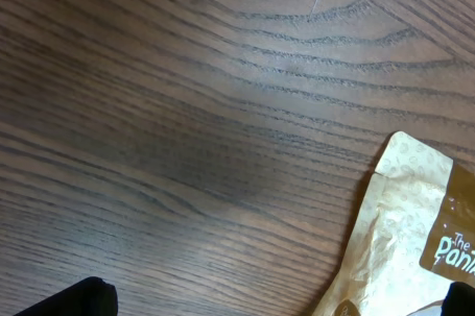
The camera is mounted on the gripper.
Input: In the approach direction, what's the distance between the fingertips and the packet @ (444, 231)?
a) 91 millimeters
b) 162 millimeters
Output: a
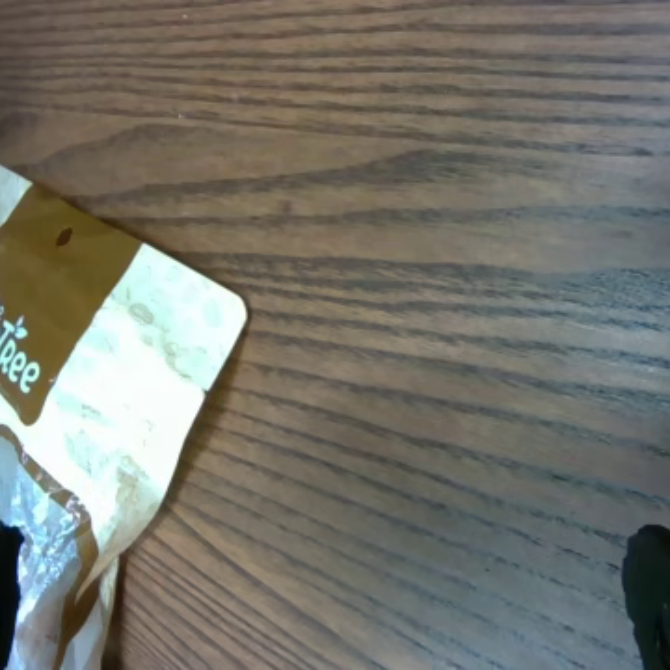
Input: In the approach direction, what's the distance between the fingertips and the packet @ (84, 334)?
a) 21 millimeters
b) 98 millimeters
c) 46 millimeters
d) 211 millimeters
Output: b
